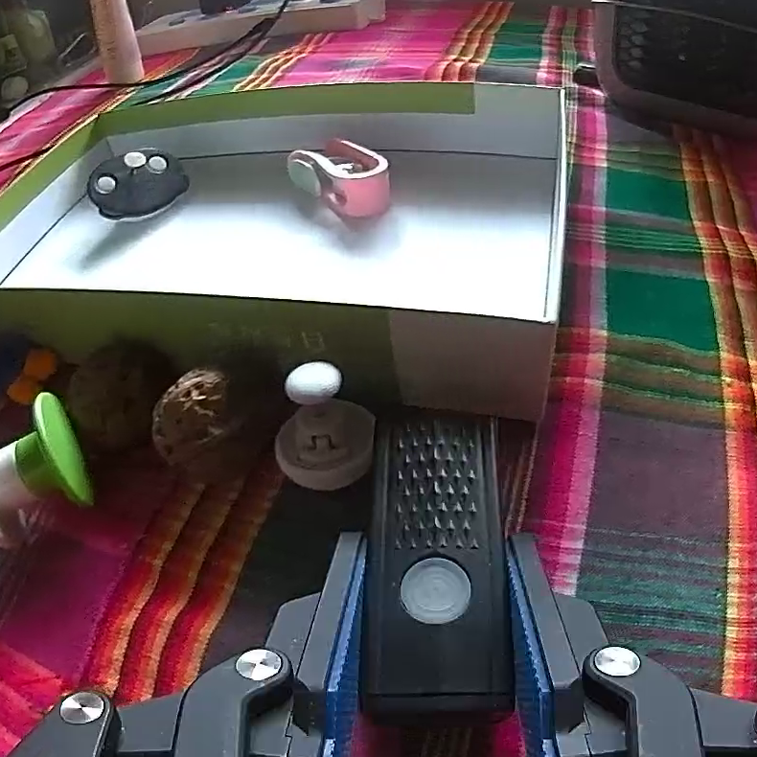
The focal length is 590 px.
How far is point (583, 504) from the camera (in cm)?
13.7
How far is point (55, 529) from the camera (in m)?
0.139
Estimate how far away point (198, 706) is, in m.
0.068
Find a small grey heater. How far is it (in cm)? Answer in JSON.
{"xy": [707, 5], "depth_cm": 21.3}
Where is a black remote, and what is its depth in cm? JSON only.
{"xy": [435, 580], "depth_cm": 10.5}
